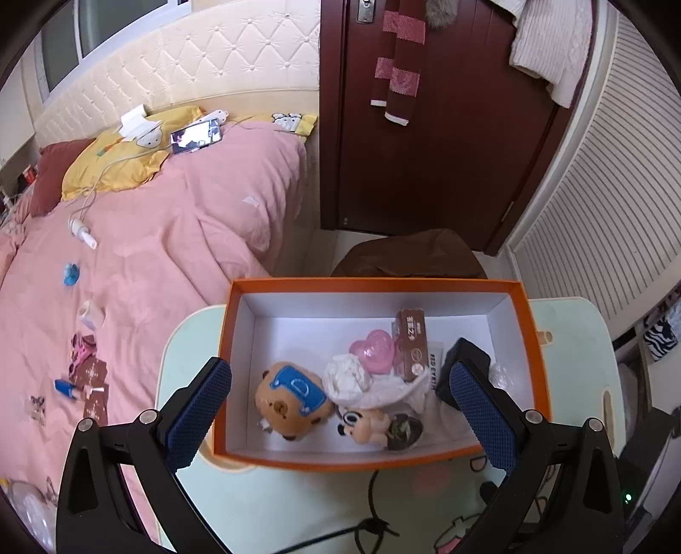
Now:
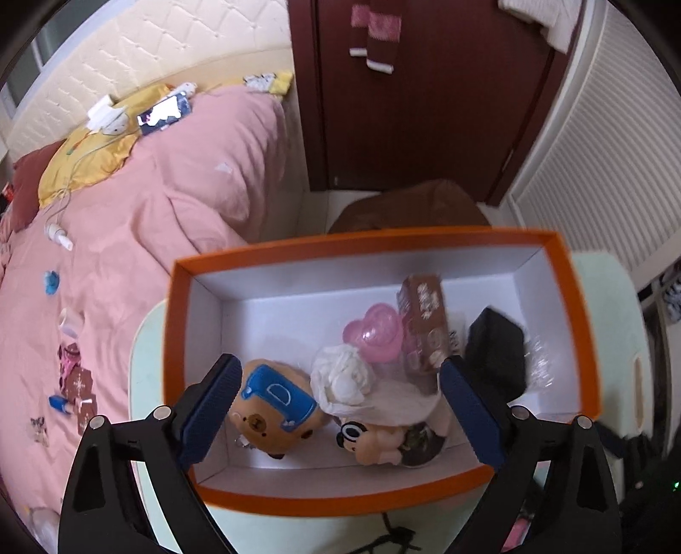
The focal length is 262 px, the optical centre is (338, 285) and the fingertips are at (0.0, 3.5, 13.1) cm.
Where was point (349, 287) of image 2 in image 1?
[355, 315]
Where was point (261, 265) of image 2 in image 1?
[291, 292]
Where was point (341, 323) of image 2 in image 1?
[348, 341]
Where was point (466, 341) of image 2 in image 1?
[442, 362]
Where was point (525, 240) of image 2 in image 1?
[495, 289]
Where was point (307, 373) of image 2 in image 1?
[319, 376]
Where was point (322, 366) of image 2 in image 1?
[331, 368]
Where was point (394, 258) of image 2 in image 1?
[392, 296]
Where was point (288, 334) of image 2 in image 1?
[306, 346]
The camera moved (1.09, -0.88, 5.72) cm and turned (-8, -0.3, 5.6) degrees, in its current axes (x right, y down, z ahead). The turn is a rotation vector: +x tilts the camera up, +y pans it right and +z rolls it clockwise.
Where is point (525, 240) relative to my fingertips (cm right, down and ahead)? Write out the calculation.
Match in image 1: (495, 289)
Lens distortion: too large to triangulate
Depth by eye ≈ 13.7 cm
Right of the camera ≈ 12.2 cm
Down from the camera ≈ -2.9 cm
From the fingertips = (right, down, depth) − fingertips = (12.2, -2.9, 13.7) − (0.0, 3.5, 13.1) = (12.2, -6.4, 0.6) cm
If I closed now, would that point be between the fingertips? no
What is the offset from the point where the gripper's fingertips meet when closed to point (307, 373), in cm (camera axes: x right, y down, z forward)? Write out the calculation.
Match in image 1: (319, 376)
Lens distortion: small
With the camera's turn undone = (319, 376) rotated by (8, 0.3, -5.6) degrees = (328, 338)
Disparity in y = 338 − 373 = -35 px
Pixels from centre = 338 − 285 = 53 px
Depth = (focal length × move down − pixels from centre × move ahead) / disparity = (262 × (-0.88) − 53 × 5.72) / (-35) = (-230.56 − 303.16) / (-35) = -533.72 / (-35) = 15.2 cm
Right of the camera ≈ -1.8 cm
Down from the camera ≈ 5.4 cm
From the fingertips = (right, down, depth) − fingertips = (-1.8, 5.4, 15.2) − (0.0, 3.5, 13.1) = (-1.8, 1.9, 2.1) cm
If I closed now, would that point be between the fingertips? no
